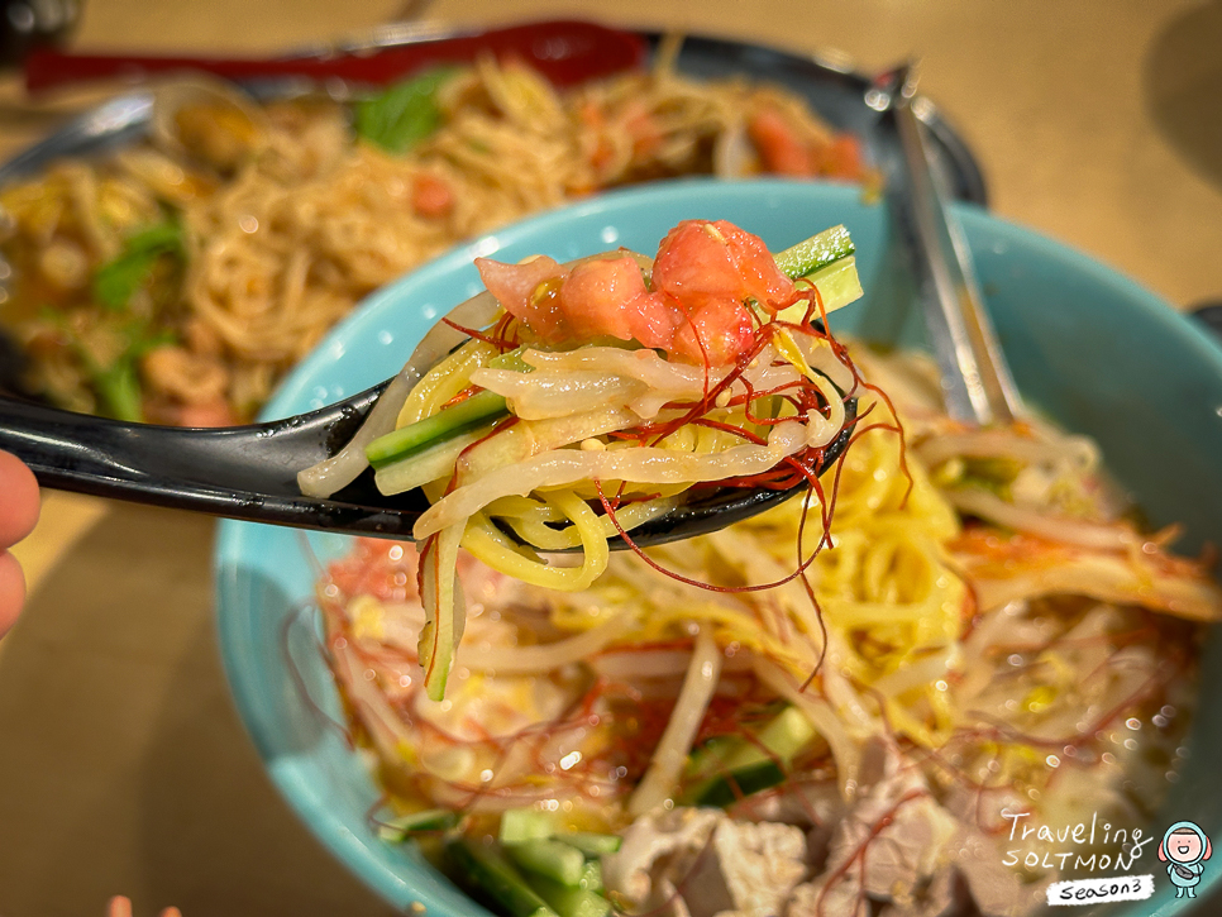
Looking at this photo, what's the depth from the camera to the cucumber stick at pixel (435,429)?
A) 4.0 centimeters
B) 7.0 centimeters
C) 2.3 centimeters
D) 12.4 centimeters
D)

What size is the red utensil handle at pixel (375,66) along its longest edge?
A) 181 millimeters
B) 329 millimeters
A)

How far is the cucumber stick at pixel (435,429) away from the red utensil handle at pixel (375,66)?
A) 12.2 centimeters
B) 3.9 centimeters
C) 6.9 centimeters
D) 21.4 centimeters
D)

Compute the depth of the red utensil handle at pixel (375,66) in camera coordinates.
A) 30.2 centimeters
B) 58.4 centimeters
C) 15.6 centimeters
A)

